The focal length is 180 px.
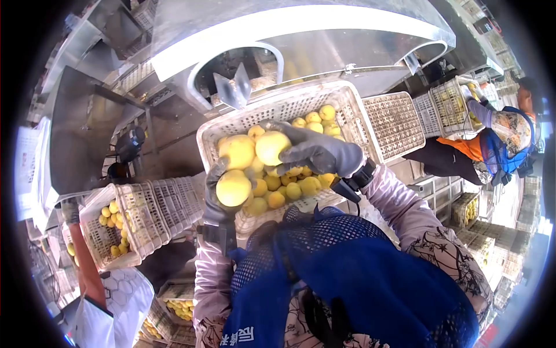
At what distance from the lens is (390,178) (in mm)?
311

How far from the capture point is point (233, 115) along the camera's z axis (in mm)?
485

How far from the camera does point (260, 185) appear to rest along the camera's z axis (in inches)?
25.84

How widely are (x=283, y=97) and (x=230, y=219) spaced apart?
375mm

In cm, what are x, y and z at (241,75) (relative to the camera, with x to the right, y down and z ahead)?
(-11.4, -26.4, 39.1)

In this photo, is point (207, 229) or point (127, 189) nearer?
point (207, 229)

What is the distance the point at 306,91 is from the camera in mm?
500

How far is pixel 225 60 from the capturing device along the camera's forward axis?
36.3 centimetres

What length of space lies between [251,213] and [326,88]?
0.536m

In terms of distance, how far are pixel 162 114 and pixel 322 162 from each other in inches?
65.75

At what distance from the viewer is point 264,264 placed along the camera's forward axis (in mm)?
246

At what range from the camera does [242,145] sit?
1.085 ft

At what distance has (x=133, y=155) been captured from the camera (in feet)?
2.911

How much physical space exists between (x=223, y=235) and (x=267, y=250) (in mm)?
100

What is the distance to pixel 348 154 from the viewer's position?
1.032ft

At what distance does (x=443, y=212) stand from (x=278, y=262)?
2333 millimetres

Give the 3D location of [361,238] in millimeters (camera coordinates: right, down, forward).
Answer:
(114, 90, 241)

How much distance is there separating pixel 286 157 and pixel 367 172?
0.536ft

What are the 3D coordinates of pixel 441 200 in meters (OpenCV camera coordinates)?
(1.784, 0.250, 1.439)
